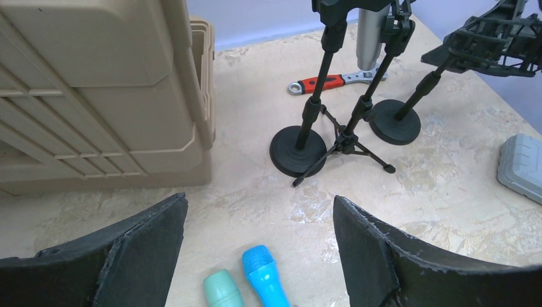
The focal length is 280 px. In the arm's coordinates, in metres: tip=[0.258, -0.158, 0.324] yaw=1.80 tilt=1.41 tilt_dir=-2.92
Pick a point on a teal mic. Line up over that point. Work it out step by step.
Teal mic: at (222, 288)
Going straight down, the gripper lands at: (253, 279)
Offset right in the picture ≈ -0.041 m
Offset up in the picture ≈ -0.012 m
Picture right, in the arm's axes = (cos(yaw), sin(yaw)) = (cos(1.80), sin(1.80)) = (-0.227, 0.974)
Picture up, in the arm's axes = (-sin(yaw), cos(yaw)) = (-0.974, -0.227)
Move = offset right × picture right + offset up × picture up = -0.041 × (-0.227, 0.974) + (-0.012) × (-0.974, -0.227) = (0.021, -0.037) m
Target = tip + move = (0.258, -0.158) + (0.021, -0.037) = (0.279, -0.195) m
Distance to move = √(0.021² + (-0.037)²) = 0.043 m
Lined up before moving (within 0.02 m)? 0.043 ≥ 0.02, so no
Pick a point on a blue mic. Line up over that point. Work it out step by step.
Blue mic: at (263, 272)
Going straight down, the gripper lands at: (253, 279)
Offset right in the picture ≈ 0.013 m
Offset up in the picture ≈ 0.009 m
Picture right, in the arm's axes = (cos(yaw), sin(yaw)) = (cos(1.80), sin(1.80)) = (-0.227, 0.974)
Picture up, in the arm's axes = (-sin(yaw), cos(yaw)) = (-0.974, -0.227)
Move = offset right × picture right + offset up × picture up = 0.013 × (-0.227, 0.974) + 0.009 × (-0.974, -0.227) = (-0.012, 0.011) m
Target = tip + move = (0.258, -0.158) + (-0.012, 0.011) = (0.246, -0.147) m
Distance to move = √((-0.012)² + 0.011²) = 0.016 m
Lined up before moving (within 0.02 m)? 0.016 < 0.02, so yes
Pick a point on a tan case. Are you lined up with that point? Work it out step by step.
Tan case: at (96, 96)
Going straight down, the gripper lands at: (253, 279)
Offset right in the picture ≈ -0.100 m
Offset up in the picture ≈ 0.057 m
Picture right, in the arm's axes = (cos(yaw), sin(yaw)) = (cos(1.80), sin(1.80)) = (-0.227, 0.974)
Picture up, in the arm's axes = (-sin(yaw), cos(yaw)) = (-0.974, -0.227)
Move = offset right × picture right + offset up × picture up = -0.100 × (-0.227, 0.974) + 0.057 × (-0.974, -0.227) = (-0.033, -0.110) m
Target = tip + move = (0.258, -0.158) + (-0.033, -0.110) = (0.225, -0.268) m
Distance to move = √((-0.033)² + (-0.110)²) = 0.115 m
Lined up (within 0.02 m)? 0.115 ≥ 0.02, so no
